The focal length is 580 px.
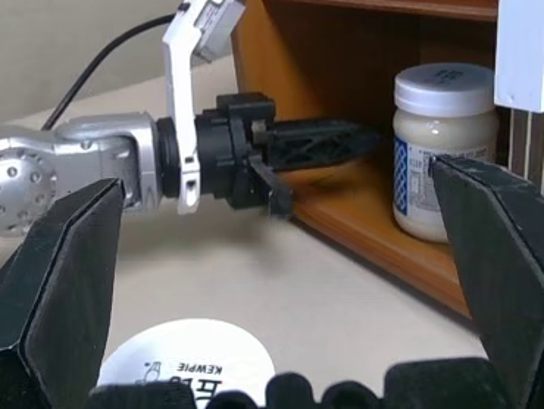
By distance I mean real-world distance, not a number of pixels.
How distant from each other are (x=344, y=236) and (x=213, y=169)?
0.320 ft

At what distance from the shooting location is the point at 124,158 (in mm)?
284

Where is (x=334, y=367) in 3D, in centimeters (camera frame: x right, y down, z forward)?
(2.8, 7.4, 27.8)

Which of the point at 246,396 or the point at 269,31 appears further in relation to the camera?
the point at 269,31

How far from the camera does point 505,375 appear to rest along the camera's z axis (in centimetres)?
8.6

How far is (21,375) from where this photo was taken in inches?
2.65

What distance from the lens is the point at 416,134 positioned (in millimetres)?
308

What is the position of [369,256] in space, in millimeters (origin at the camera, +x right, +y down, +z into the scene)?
(55, 29, 340)

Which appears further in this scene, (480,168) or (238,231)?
(238,231)

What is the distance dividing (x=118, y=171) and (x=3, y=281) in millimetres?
218

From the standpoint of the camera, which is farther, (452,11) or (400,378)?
(452,11)

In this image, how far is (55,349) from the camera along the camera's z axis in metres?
0.073

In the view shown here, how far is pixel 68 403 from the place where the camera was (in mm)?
76

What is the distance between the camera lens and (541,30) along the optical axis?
20.1cm

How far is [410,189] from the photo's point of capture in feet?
1.061

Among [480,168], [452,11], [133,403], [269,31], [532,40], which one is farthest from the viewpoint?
[269,31]

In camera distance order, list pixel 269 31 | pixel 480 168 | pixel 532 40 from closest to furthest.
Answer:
pixel 480 168, pixel 532 40, pixel 269 31

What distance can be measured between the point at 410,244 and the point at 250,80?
146 millimetres

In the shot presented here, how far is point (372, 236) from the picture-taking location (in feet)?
1.112

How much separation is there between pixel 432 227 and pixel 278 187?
0.299ft

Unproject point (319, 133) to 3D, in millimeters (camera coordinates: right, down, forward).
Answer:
(26, -40, 322)

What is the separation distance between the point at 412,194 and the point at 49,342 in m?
0.273

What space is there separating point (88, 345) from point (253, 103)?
0.767 feet
